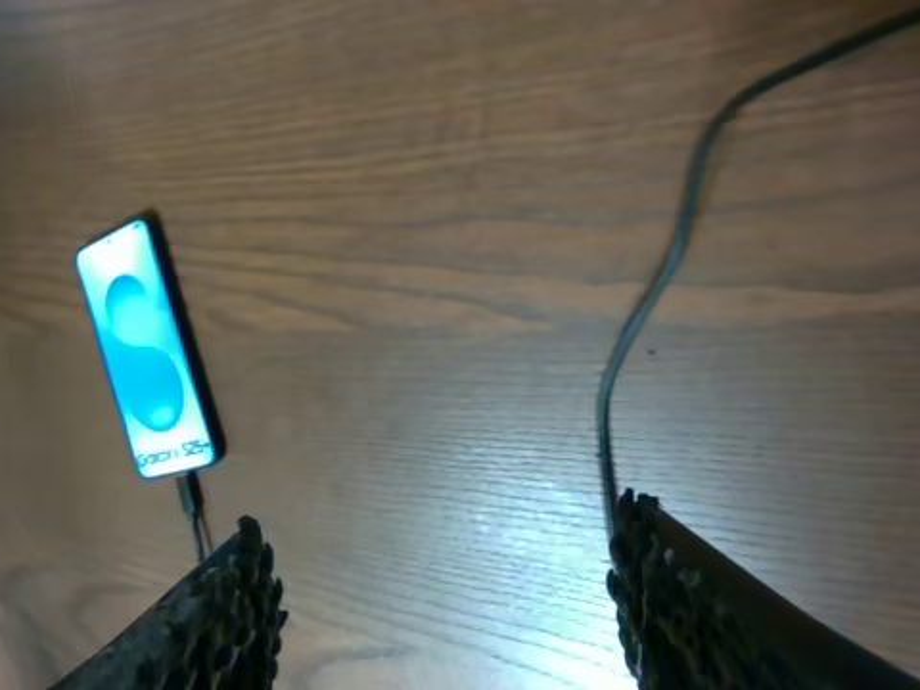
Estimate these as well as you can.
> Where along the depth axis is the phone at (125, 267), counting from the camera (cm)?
Somewhere near 38.2 cm.
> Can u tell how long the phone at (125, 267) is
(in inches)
Approximately 6.1 in.
